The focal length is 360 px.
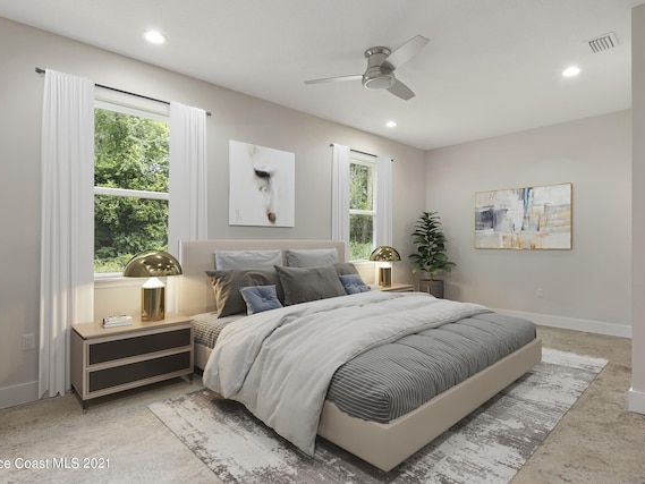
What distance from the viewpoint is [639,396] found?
8.19ft

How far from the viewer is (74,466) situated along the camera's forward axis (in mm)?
2032

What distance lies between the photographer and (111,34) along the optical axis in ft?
9.92

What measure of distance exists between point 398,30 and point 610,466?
3.20 meters

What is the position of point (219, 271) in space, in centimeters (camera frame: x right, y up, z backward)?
(-98, -28, -351)

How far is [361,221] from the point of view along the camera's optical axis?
5814 mm

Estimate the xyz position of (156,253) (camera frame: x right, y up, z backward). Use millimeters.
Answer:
(-1369, -94, -3066)

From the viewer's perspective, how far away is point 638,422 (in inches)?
94.2

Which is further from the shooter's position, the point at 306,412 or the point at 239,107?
the point at 239,107

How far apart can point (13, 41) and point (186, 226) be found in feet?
6.22

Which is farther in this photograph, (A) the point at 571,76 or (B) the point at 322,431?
(A) the point at 571,76

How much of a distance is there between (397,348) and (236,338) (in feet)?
3.83

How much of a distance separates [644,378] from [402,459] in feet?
6.51

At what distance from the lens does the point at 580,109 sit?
4.53m

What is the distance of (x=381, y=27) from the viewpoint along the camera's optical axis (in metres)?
2.84

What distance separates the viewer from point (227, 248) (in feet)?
12.7

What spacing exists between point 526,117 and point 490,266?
7.64ft

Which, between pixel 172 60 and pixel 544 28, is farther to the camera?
pixel 172 60

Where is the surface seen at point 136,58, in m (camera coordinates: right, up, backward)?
(-1.72, 1.71, -3.44)

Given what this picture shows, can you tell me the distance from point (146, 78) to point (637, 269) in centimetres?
440

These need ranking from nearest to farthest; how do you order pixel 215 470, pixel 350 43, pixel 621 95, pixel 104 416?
pixel 215 470 < pixel 104 416 < pixel 350 43 < pixel 621 95

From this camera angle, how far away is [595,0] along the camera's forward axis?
245 cm

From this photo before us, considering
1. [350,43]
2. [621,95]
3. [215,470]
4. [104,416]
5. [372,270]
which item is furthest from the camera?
[372,270]
